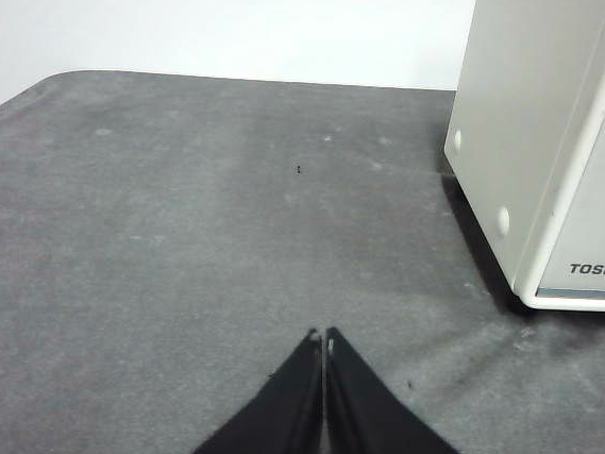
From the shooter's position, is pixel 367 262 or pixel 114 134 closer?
pixel 367 262

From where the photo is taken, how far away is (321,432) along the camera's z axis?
11.0 cm

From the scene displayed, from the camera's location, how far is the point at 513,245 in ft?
0.924

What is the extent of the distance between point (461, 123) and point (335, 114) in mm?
232

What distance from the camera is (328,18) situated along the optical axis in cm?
64.4

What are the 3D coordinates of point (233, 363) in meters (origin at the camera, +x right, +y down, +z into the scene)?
(-0.037, 0.073, 0.261)

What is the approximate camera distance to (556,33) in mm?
237

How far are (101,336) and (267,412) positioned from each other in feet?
0.733

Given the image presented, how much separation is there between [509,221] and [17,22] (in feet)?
2.201

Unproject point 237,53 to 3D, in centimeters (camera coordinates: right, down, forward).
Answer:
(-8.9, -23.9, 67.1)

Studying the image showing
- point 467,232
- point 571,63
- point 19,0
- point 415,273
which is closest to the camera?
point 571,63

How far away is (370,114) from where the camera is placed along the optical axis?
602 mm

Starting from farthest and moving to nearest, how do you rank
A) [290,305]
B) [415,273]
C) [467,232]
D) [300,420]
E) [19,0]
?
1. [19,0]
2. [467,232]
3. [415,273]
4. [290,305]
5. [300,420]

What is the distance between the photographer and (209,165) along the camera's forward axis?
1.512 ft

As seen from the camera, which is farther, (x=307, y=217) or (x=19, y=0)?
(x=19, y=0)

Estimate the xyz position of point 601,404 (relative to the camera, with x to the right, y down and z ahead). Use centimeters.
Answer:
(15.3, 9.1, 24.2)

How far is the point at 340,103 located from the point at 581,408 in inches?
18.67

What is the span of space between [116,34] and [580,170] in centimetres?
62.1

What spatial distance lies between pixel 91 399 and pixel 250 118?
0.395 meters

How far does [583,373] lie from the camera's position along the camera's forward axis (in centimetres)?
25.8

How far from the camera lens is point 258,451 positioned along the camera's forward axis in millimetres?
71

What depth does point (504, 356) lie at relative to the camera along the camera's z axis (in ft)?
0.878

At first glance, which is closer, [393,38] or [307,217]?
[307,217]
